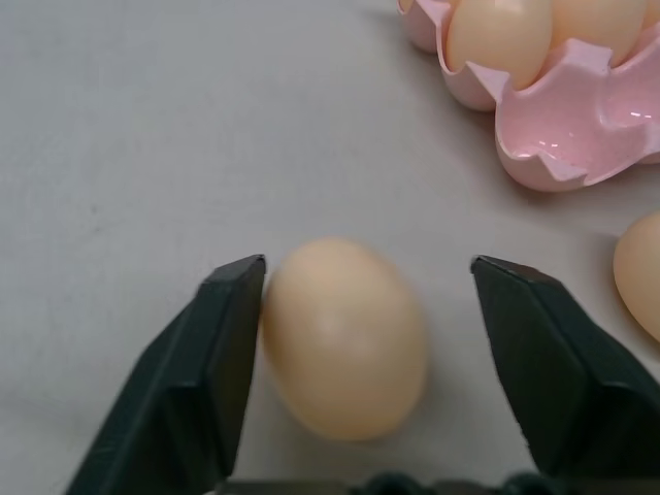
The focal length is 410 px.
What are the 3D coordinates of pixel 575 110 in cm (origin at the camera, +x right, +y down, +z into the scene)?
(9.8, -5.5, 16.0)

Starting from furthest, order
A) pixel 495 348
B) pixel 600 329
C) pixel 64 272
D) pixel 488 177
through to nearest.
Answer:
pixel 488 177 → pixel 64 272 → pixel 495 348 → pixel 600 329

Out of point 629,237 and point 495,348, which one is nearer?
point 495,348

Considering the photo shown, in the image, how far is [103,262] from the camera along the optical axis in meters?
0.124

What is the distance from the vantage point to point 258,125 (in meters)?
0.164

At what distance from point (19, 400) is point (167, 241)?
0.057m

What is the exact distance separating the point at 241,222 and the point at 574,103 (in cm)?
13.8

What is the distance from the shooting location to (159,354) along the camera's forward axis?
2.54 inches

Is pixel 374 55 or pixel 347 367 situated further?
pixel 374 55

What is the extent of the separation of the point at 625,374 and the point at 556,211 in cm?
11.2

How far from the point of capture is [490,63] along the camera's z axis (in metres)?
0.158

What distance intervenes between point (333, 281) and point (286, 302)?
1.2cm

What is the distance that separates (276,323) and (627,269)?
4.34 inches

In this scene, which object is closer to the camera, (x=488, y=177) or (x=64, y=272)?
(x=64, y=272)

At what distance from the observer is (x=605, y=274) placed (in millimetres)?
143

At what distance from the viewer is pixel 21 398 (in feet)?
0.332

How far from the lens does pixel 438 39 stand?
0.170 meters

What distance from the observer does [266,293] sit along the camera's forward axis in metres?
0.104

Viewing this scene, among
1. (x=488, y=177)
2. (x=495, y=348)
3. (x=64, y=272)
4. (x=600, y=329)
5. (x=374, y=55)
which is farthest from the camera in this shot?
(x=374, y=55)

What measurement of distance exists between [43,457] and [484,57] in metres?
0.189

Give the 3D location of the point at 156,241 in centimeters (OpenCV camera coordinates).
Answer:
(-5.6, -0.2, 13.0)

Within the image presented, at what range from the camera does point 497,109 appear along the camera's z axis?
147 mm

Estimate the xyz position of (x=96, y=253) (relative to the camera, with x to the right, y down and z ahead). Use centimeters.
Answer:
(-7.3, 0.1, 12.6)
